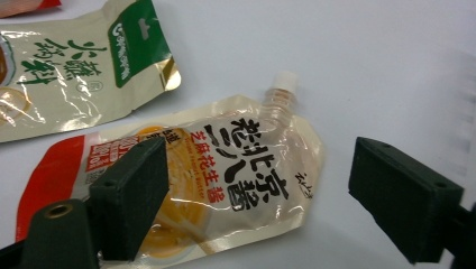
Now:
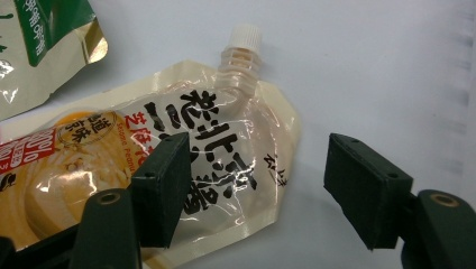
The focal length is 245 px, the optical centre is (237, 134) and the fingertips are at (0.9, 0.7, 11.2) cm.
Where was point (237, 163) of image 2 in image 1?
[273, 177]
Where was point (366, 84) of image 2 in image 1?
[382, 126]
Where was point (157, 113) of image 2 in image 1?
[213, 133]
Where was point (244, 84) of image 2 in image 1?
[282, 117]
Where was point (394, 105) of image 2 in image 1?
[405, 146]
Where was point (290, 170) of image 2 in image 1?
[315, 188]
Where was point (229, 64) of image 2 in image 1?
[271, 100]
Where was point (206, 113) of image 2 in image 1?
[251, 137]
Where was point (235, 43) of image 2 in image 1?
[277, 85]
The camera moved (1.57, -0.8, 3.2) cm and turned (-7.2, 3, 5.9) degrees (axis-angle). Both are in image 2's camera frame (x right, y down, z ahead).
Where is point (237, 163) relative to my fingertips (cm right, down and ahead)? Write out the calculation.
Match in image 1: (273, 177)
Lens distortion: small
Corrected for the turn = (273, 177) rotated by (7.2, -3, -5.9) degrees = (262, 142)
Disparity in x = 262 - 237 = 25 px
Pixels from centre = 262 - 237 = 25 px
Depth = (focal length * move right - pixels from centre * move ahead) / disparity = (245 * 1.57 - 25 * 3.2) / 25 = (384.65 - 80) / 25 = 304.65 / 25 = 12.2 cm
Right of the camera = (x - centre x) * depth / focal length = (237 - 237) * 12.2 / 245 = 0.0 cm
Down from the camera = (y - centre y) * depth / focal length = (163 - 134) * 12.2 / 245 = 1.4 cm
Offset = (right, down, depth) - fingertips = (0.0, 1.4, 12.2) - (0.9, 0.7, 11.2) = (-0.9, 0.7, 1.0) cm
Would closing now pinch that exact spot? maybe
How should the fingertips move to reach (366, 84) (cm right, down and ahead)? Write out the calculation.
Match in image 1: (382, 126)
Lens distortion: small
Corrected for the turn = (382, 126) rotated by (7.2, -3, -5.9) degrees = (364, 82)
Disparity in x = 364 - 366 = -2 px, too small to triangulate
Estimated depth ~ 14.3 cm
Right of the camera = (x - centre x) * depth / focal length = (366 - 237) * 14.3 / 245 = 7.5 cm
Down from the camera = (y - centre y) * depth / focal length = (84 - 134) * 14.3 / 245 = -2.9 cm
Offset = (right, down, depth) - fingertips = (7.5, -2.9, 14.3) - (0.9, 0.7, 11.2) = (6.6, -3.6, 3.1) cm
Would closing now pinch that exact spot? no
